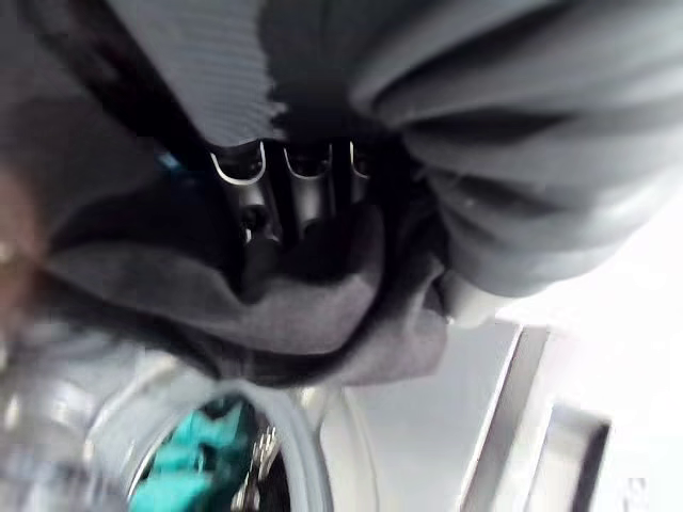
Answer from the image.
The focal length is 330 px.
What distance is the point at <510, 458> from the camera at? Measure in mm. 212 millimeters.
Estimate the distance from the camera to the point at <559, 145>. Measure in mm. 56 millimeters.
Depth reading at the point at <476, 187>? Measure in mm. 71 millimeters.
If you stretched a string from the point at <510, 458> straight to the point at <476, 187>, how long would it be? Measure in mm. 208 millimeters.
Looking at this photo, what's the depth of the point at <466, 347>? Measure in mm. 244 millimeters.
Estimate the true distance between the point at <445, 175> and the point at <466, 347>. Measure in mm. 197 millimeters.
